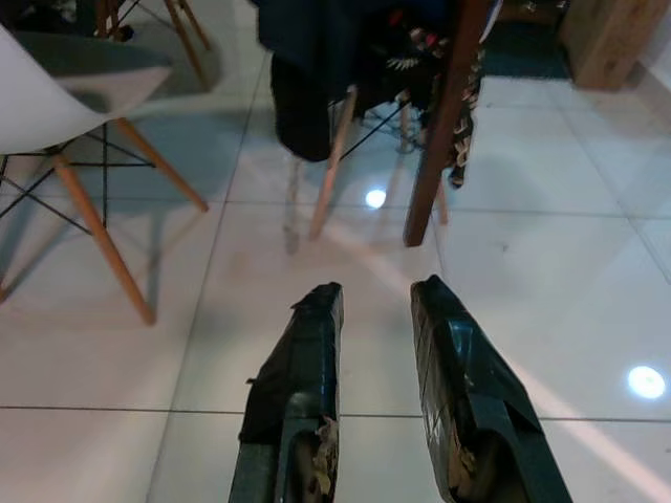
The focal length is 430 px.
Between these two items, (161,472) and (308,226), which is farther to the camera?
(308,226)

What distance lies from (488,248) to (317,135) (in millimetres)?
510

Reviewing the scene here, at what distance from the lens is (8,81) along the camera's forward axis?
500 mm

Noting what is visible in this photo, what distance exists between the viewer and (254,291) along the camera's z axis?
0.94 metres

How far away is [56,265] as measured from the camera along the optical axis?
971mm

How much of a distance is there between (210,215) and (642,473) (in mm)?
1037

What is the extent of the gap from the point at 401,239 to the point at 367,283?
0.539 ft

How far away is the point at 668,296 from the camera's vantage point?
95.8cm

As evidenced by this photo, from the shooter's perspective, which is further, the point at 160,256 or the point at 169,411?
the point at 160,256

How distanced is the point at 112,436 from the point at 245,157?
0.79 metres

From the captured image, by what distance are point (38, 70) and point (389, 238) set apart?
76.1 cm

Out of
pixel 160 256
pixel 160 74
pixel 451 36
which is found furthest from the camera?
pixel 160 256

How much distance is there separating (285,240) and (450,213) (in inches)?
17.29

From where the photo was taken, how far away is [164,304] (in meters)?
0.92

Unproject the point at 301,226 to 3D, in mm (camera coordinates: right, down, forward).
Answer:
(-87, -50, 1071)

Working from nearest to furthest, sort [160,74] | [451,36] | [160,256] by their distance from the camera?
1. [451,36]
2. [160,74]
3. [160,256]

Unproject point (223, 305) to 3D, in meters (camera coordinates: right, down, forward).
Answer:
(-0.244, 0.127, 0.920)

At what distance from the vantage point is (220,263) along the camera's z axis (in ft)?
3.25

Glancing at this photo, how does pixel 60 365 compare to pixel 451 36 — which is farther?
pixel 60 365

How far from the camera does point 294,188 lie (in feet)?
3.81

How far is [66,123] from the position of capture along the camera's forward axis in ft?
1.87

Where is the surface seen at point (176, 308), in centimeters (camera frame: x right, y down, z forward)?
(-34.4, 13.3, 91.3)

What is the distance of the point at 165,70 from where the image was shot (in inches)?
31.88
